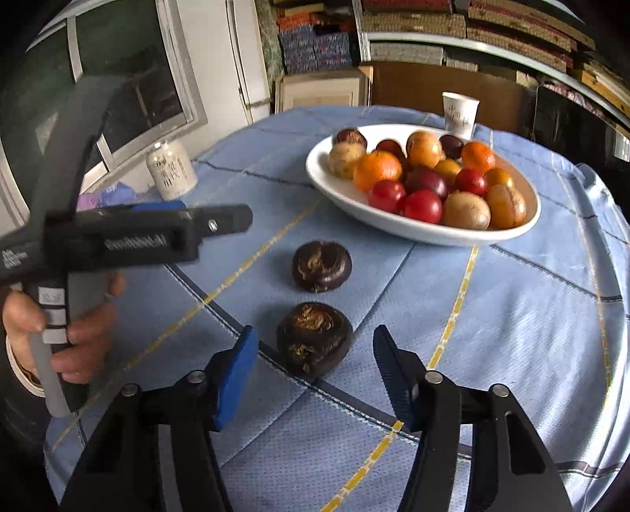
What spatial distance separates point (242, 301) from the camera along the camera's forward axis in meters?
0.173

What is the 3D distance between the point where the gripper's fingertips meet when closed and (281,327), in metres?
0.021

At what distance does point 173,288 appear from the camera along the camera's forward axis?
19.3 cm

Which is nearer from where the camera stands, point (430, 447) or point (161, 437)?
point (430, 447)

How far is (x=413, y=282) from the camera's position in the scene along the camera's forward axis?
0.531 feet

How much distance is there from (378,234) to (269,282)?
3.84 inches

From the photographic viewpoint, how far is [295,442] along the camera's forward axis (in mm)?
104

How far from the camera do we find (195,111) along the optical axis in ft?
3.442

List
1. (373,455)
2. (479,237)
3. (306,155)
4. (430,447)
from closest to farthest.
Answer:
(430,447)
(373,455)
(479,237)
(306,155)

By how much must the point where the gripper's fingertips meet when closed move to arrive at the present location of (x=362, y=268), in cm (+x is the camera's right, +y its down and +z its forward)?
(3.2, -3.6, 4.8)

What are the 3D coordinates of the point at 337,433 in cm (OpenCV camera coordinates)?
(1.1, 8.6, 10.5)

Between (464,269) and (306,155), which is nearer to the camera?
(464,269)

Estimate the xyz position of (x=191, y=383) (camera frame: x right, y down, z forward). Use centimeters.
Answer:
(-4.3, 3.9, 6.8)

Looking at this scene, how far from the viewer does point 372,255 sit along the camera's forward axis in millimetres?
185

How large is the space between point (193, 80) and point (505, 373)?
5.187ft

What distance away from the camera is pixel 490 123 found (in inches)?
30.90

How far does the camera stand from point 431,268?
167 mm

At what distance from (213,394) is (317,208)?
0.200 meters

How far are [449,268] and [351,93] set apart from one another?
1308 millimetres

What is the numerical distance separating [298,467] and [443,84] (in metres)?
1.383

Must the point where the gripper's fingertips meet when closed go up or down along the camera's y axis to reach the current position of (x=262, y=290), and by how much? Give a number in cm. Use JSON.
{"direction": "up", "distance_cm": 2.0}

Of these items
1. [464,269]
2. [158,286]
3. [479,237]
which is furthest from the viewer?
[158,286]

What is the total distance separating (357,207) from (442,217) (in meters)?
0.069

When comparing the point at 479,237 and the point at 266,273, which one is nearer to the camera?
the point at 479,237

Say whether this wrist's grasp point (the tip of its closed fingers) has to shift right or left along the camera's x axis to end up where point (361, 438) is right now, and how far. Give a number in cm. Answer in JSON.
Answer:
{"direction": "right", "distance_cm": 2.2}

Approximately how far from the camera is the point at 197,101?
3.301 ft

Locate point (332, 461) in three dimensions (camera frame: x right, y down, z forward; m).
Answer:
(0.008, 0.098, 0.094)
